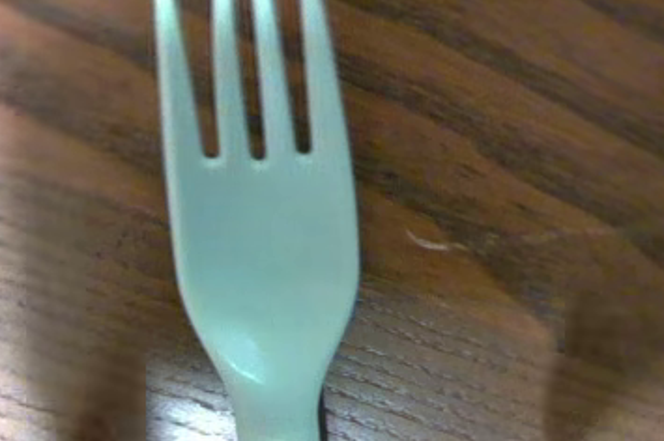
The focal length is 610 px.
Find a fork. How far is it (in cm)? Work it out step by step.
Position in the image: (264, 217)
Edge pixels: (180, 292), (358, 272)
Apparent size = √((358 − 180)² + (292 − 272)²) = 179 px
Physical size ≈ 2.6 cm
Depth = focal length × physical size / apparent size = 610 × 2.6 / 179 = 8.9 cm
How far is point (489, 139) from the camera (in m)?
0.086
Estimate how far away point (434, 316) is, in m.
0.095
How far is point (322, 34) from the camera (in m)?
0.079
